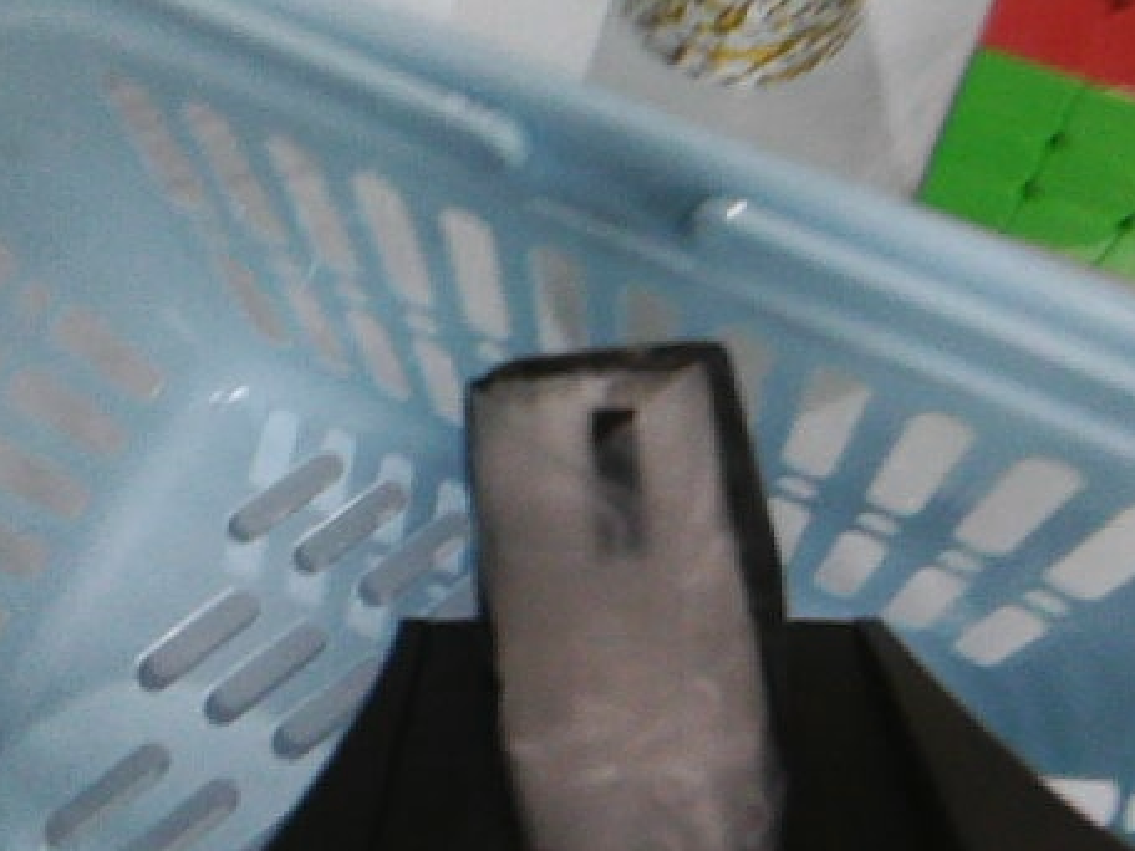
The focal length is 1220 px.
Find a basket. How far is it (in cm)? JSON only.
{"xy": [578, 153], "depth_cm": 20.4}
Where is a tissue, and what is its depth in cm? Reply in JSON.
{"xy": [623, 613], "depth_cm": 9.8}
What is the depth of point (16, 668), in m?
0.335
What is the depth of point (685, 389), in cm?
10.4
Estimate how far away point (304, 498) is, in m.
0.361
